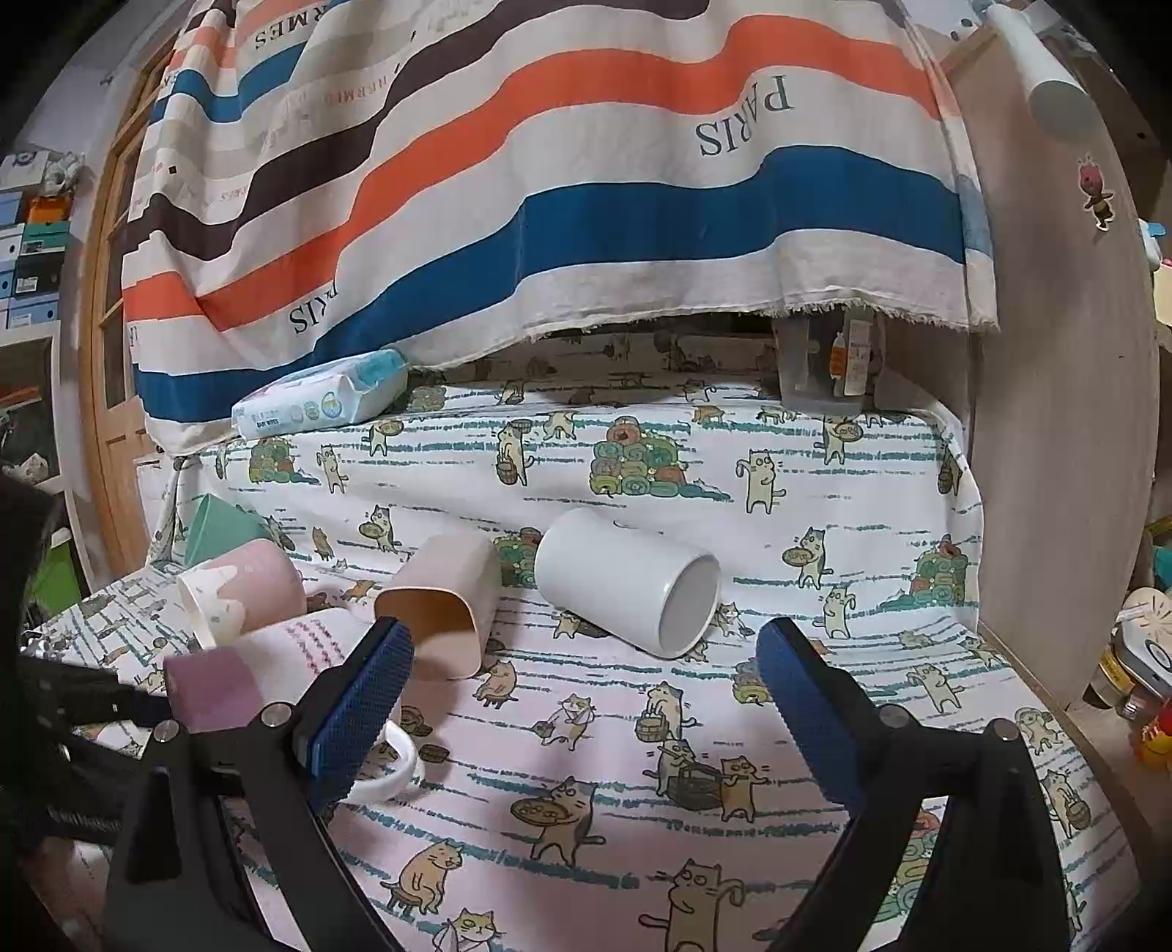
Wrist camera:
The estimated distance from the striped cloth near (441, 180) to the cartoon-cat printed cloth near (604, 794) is 48.6 cm.
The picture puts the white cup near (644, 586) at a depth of 26.6 cm.
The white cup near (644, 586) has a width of 7.1 cm.
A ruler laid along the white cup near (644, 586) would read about 13.0 cm.
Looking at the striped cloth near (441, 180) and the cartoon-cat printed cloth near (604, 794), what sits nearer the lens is the cartoon-cat printed cloth.
